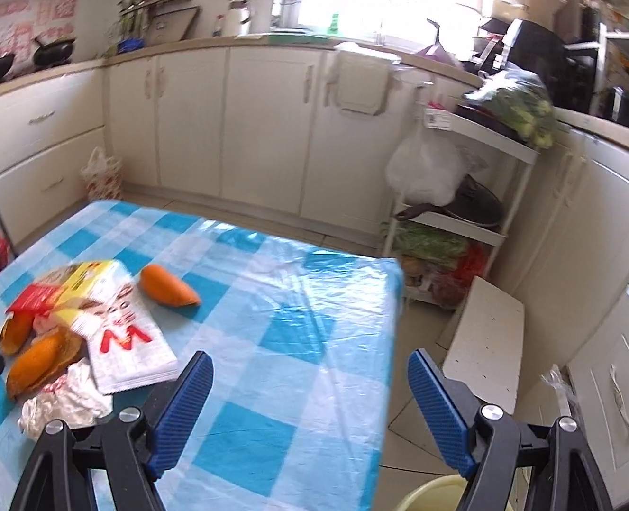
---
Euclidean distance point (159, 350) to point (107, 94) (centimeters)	154.8
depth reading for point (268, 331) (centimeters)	24.8
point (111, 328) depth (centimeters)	20.6
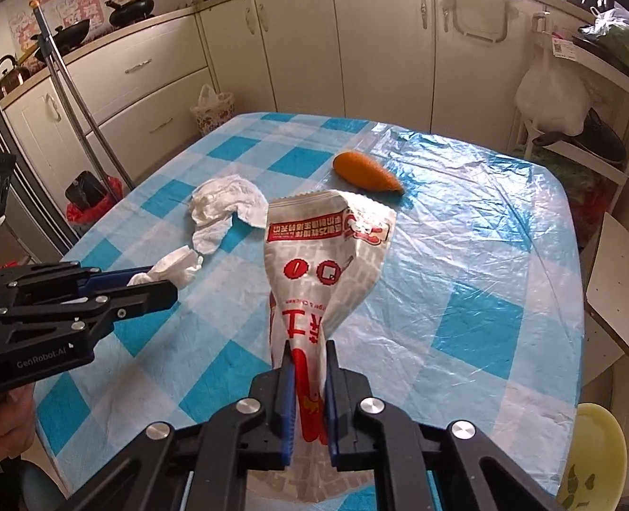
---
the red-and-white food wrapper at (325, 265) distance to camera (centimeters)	11.5
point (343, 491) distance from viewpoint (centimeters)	8.1
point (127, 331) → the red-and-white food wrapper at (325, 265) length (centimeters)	17.6
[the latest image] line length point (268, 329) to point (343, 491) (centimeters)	11.5
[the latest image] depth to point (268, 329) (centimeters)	18.1
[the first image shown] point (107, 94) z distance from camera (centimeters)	104.0
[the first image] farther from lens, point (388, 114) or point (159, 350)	point (388, 114)
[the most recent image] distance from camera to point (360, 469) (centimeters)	6.0
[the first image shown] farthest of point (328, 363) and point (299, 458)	point (328, 363)
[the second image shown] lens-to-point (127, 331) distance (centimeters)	18.9
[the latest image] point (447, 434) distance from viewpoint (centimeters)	6.0
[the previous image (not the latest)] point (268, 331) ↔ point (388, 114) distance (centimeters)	87.4
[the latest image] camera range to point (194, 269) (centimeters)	16.9
